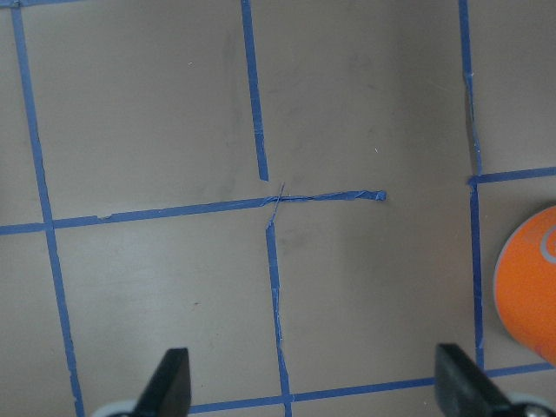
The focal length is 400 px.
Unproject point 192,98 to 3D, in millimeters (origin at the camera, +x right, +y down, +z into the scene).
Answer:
(-95, -122, 440)

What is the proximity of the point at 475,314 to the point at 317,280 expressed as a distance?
195mm

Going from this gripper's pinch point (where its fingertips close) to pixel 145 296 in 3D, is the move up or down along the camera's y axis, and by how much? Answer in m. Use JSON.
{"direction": "down", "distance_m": 0.041}

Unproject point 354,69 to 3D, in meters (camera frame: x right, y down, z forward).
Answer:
(0.083, -0.154, 0.443)

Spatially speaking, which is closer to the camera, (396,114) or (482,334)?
(396,114)

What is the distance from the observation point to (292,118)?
0.446 m

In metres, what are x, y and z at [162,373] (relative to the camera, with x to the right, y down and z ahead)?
(-0.036, 0.051, 0.125)

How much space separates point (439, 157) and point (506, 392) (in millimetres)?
301

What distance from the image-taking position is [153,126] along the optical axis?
0.441m

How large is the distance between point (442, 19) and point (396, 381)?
0.420 meters

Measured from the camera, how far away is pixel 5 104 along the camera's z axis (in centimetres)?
43.3

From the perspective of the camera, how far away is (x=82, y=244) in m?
0.452

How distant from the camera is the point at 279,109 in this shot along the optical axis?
445 mm

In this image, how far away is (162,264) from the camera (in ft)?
1.504

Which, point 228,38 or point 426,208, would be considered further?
point 426,208

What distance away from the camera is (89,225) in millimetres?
450

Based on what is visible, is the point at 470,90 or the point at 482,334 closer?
the point at 470,90

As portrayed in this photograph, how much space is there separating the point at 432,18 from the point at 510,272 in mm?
291

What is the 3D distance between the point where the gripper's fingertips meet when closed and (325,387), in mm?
359

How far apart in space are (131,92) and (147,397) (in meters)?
0.390

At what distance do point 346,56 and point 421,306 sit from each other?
11.77 inches

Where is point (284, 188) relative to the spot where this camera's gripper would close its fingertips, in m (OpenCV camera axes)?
(-0.006, -0.083, 0.294)

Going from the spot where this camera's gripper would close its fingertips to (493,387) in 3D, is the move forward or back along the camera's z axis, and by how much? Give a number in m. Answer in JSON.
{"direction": "back", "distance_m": 0.047}

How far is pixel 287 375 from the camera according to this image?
0.479m

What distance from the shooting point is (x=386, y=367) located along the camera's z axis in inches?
18.99
